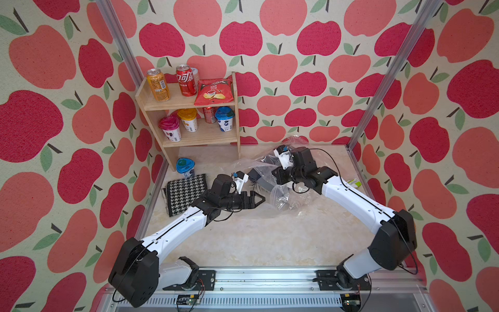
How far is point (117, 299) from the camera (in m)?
0.723
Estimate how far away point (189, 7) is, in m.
0.728
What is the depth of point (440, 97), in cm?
68.1
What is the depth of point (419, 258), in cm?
76.5
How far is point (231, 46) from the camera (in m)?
0.845
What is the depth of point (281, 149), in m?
0.736
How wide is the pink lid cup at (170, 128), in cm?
8.4
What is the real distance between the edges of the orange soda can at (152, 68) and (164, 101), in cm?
12.4
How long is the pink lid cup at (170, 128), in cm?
12.4
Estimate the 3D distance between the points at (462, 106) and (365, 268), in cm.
59.6
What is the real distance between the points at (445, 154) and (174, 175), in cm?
118.9
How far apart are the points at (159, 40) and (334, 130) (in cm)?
104.5
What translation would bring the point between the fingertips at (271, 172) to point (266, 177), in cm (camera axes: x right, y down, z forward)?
-1.9, 2.6, 5.5
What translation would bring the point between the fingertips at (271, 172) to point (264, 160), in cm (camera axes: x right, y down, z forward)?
-2.7, -5.5, 9.8
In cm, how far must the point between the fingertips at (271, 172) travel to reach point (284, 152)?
13.7
